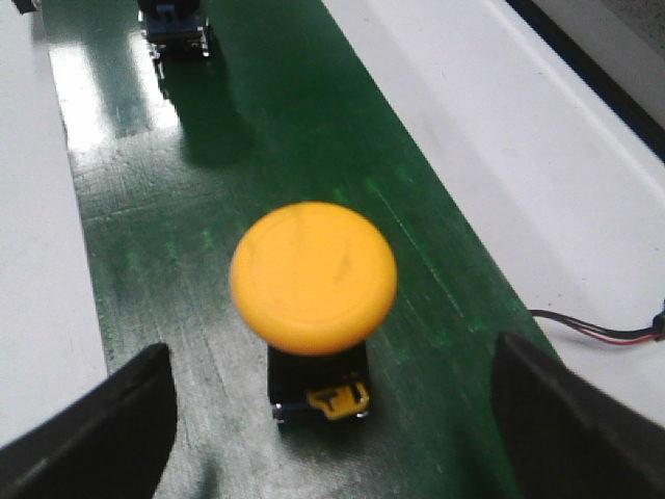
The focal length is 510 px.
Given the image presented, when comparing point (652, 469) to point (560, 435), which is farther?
point (560, 435)

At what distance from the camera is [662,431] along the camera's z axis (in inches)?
2.99

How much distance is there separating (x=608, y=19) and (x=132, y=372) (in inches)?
14.31

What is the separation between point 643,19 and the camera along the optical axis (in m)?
0.31

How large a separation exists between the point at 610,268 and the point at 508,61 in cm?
17.5

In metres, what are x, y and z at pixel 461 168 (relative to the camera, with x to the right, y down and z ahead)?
(0.082, -0.042, 0.317)

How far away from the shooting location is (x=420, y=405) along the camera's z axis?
17.2cm

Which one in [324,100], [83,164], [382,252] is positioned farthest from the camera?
[324,100]

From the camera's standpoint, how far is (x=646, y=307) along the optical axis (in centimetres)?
26.9

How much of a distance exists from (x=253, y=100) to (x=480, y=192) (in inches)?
5.72

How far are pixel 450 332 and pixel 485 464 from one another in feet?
0.15

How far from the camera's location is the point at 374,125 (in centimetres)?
24.4

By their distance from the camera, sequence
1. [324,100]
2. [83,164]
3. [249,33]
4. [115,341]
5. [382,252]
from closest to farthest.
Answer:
[382,252] < [115,341] < [83,164] < [324,100] < [249,33]

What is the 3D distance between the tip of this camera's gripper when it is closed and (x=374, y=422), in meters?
0.06

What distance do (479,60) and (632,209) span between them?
0.492ft

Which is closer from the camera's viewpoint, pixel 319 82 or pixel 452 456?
pixel 452 456

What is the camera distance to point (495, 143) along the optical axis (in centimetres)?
33.1

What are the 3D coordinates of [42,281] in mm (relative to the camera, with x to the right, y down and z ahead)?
(-153, 23, 275)

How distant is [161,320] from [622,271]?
241 mm

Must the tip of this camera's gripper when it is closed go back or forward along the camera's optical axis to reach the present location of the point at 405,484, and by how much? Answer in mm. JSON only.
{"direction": "forward", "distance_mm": 43}

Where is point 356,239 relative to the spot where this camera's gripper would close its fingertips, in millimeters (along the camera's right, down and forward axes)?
(4, -31, 8)

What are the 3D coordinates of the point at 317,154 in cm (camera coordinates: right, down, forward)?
(-0.5, -3.8, 23.4)

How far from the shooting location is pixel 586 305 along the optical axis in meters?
0.27

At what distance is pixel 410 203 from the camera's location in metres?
0.22

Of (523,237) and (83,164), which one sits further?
(523,237)

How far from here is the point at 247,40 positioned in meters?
0.28

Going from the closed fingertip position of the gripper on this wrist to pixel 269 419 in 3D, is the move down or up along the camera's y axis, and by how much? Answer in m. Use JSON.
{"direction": "down", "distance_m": 0.028}
